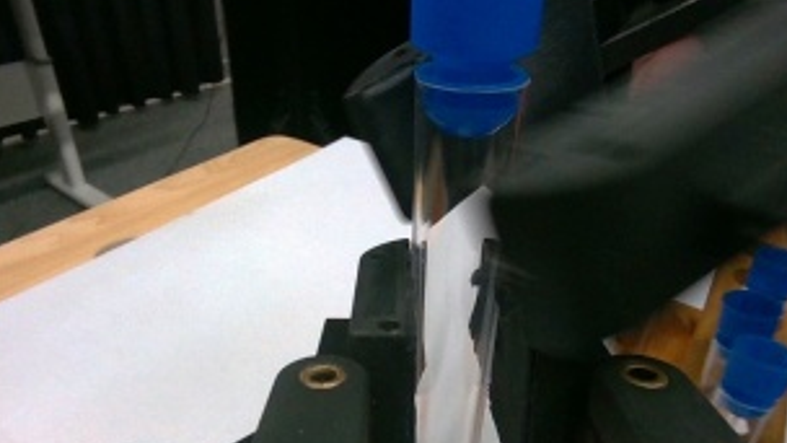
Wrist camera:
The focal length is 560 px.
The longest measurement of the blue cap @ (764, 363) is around 2.2 centimetres.
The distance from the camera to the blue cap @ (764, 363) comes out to 15.0 centimetres.
